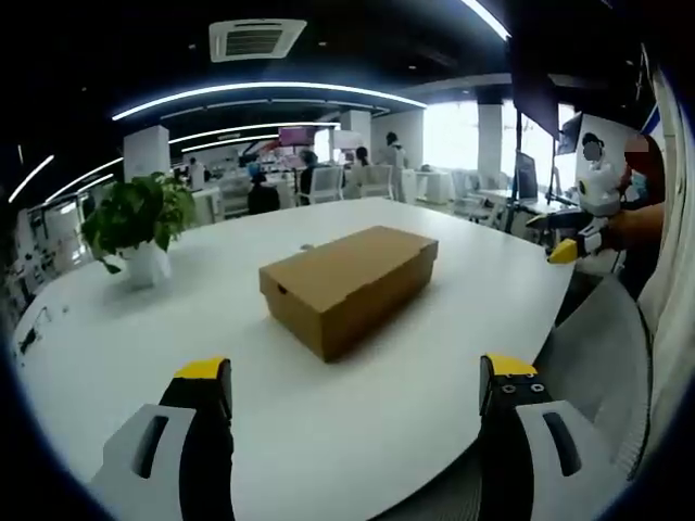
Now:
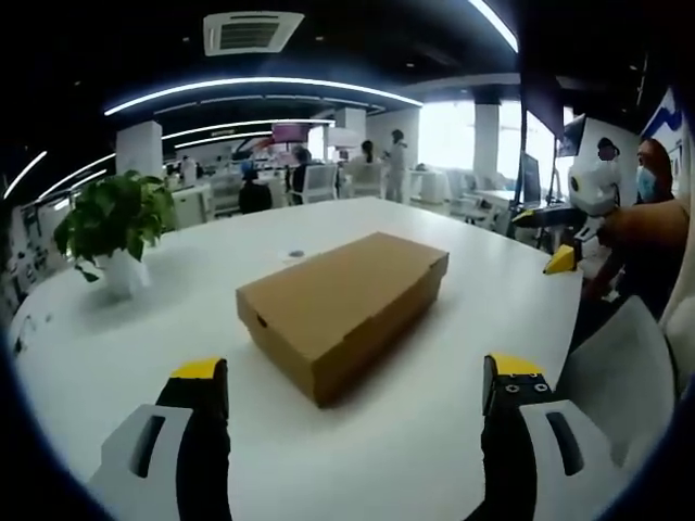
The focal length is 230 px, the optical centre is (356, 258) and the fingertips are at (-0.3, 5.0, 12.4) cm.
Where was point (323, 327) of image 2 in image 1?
[330, 290]
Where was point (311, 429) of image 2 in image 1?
[317, 380]
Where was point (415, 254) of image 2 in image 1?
[408, 241]
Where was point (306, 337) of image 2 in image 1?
[317, 297]
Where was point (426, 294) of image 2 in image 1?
[419, 275]
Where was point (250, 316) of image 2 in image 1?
[271, 287]
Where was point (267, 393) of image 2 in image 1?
[281, 354]
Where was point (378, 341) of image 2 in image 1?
[375, 308]
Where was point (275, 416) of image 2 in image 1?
[287, 371]
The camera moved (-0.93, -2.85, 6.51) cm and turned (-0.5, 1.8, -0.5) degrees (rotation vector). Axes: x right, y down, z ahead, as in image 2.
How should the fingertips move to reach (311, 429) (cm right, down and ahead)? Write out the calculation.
In image 1: (317, 380)
Lens distortion: too large to triangulate
Estimated depth ≈ 18.5 cm
Right of the camera ≈ -4.6 cm
Down from the camera ≈ 17.6 cm
From the fingertips = (right, down, depth) - fingertips = (-4.6, 17.6, 18.5) - (-0.3, 5.0, 12.4) = (-4.3, 12.6, 6.1) cm
Between the fingers? no
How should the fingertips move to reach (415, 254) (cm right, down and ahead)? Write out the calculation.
In image 1: (408, 241)
Lens distortion: small
Corrected for the turn = (408, 241) rotated by (0.5, -1.8, 0.5) degrees = (401, 240)
Parallax in x = 401 - 415 = -14 px
Pixels from centre = 401 - 356 = 45 px
Depth = (focal length · move right - pixels from centre · move ahead) / parallax = (230 · (-0.93) - 45 · 6.51) / (-14) = (-213.9 - 292.95) / (-14) = -506.85 / (-14) = 36.2 cm
Right of the camera ≈ 9.5 cm
Down from the camera ≈ -0.7 cm
From the fingertips = (right, down, depth) - fingertips = (9.5, -0.7, 36.2) - (-0.3, 5.0, 12.4) = (9.8, -5.7, 23.8) cm
Between the fingers? no
